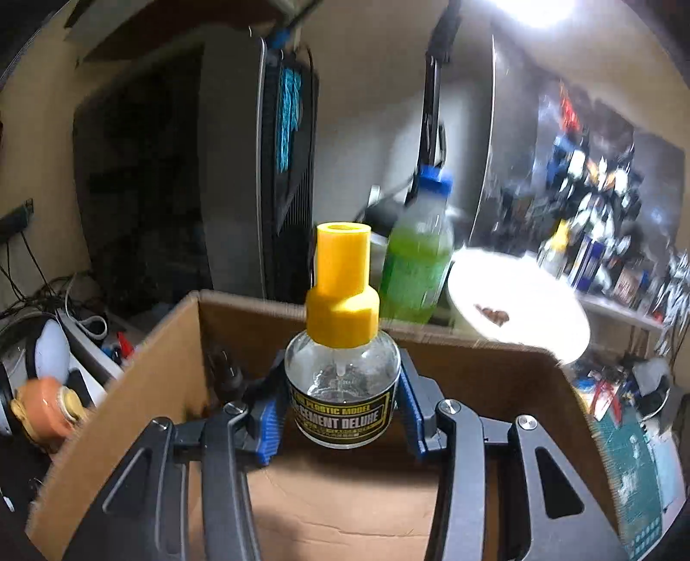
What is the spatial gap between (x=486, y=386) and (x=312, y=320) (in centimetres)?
15.5

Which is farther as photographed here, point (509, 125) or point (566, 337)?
point (509, 125)

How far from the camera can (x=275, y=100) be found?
24.1cm

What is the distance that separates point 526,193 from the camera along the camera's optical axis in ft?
1.155

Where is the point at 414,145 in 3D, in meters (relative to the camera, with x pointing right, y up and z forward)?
(0.107, 0.218, 0.354)

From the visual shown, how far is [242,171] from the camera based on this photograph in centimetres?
25.9

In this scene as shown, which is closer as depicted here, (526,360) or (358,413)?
(358,413)

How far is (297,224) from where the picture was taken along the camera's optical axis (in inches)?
14.33

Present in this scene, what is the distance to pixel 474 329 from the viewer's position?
0.205 meters

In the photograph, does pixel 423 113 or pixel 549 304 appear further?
pixel 423 113

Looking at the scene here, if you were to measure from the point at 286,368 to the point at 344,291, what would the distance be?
4.3 cm

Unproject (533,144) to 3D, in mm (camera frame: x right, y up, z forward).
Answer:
(346, 265, 341)

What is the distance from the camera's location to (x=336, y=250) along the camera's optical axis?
0.084 meters

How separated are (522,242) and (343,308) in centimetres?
37.4

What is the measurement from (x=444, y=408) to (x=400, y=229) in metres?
0.171

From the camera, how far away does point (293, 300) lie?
0.384 meters

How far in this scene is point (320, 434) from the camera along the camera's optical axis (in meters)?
0.094
